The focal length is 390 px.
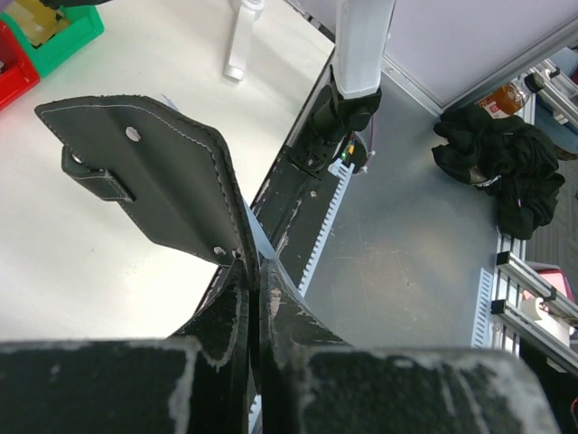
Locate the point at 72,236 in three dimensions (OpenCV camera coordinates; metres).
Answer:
(-0.249, 0.022, 0.432)

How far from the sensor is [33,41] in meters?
0.463

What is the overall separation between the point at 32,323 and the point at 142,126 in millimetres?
344

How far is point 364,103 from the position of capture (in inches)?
22.36

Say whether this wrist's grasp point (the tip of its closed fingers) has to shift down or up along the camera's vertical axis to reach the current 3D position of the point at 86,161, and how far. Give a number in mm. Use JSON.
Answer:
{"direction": "up", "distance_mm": 48}

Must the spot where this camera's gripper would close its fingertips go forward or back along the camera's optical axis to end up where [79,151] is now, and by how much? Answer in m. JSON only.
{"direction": "forward", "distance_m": 0.044}

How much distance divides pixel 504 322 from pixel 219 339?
0.831 meters

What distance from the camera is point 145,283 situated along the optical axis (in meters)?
0.458

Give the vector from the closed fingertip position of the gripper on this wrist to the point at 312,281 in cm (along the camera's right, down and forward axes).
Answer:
(4.6, 7.6, 43.2)

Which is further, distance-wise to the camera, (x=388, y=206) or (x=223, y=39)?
(x=388, y=206)

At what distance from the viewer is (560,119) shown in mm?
1324

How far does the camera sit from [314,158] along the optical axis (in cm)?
64.8

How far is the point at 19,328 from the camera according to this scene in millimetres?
378

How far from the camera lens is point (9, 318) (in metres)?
0.376

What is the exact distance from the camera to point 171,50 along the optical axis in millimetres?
587

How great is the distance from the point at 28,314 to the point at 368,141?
605 millimetres

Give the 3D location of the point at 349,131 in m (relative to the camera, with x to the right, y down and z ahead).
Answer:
(0.095, -0.135, 0.629)

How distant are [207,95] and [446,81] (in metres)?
0.555

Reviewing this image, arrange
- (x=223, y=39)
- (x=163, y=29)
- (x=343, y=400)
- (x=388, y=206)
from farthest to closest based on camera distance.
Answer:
(x=388, y=206)
(x=223, y=39)
(x=163, y=29)
(x=343, y=400)

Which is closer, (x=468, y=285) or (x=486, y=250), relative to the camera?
(x=468, y=285)

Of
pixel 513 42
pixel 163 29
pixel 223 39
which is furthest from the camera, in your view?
pixel 513 42

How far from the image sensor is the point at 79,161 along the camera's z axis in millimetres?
200

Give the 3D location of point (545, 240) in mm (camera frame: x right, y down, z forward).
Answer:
(1695, 159, 2708)

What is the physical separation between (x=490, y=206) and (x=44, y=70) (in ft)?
2.863

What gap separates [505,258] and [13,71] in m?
0.888

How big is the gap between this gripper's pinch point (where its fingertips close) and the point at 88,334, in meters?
0.349
